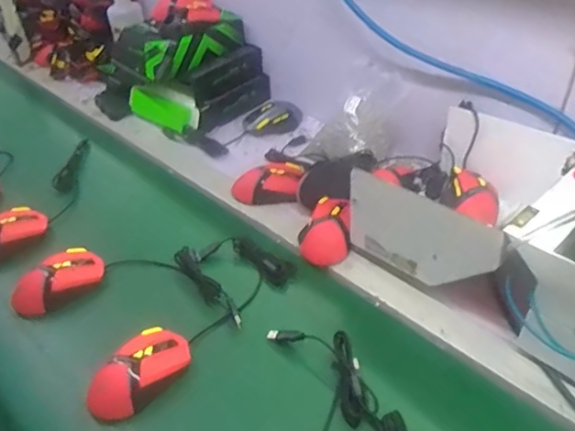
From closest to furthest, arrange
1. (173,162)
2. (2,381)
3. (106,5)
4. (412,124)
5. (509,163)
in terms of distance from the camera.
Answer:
(2,381)
(509,163)
(412,124)
(173,162)
(106,5)

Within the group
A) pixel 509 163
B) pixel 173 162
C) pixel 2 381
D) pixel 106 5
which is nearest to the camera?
pixel 2 381

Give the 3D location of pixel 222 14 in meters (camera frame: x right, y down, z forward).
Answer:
(-0.128, -0.394, 1.057)

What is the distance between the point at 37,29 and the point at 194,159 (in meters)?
0.767

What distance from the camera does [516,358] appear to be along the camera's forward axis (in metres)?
0.622

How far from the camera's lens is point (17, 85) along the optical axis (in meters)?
1.430

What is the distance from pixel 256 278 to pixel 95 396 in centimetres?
25.4

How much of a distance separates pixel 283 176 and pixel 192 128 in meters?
0.266

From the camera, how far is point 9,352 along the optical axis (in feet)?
2.335

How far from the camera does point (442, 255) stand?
2.099 ft

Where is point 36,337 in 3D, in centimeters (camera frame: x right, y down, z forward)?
(-34.1, 16.6, 72.2)

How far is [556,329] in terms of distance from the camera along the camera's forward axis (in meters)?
0.558

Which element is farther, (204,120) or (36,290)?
(204,120)

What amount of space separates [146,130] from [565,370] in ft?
2.723

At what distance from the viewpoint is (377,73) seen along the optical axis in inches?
35.12

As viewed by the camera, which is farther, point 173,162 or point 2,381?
point 173,162

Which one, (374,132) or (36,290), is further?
(374,132)

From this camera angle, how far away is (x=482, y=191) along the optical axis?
0.737 meters

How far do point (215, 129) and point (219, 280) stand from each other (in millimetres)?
375

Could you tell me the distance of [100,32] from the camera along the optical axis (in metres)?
1.317

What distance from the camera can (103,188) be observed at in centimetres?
96.9

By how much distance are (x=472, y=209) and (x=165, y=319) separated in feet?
1.409

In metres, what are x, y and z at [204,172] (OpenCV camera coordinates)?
(-0.149, -0.076, 0.965)
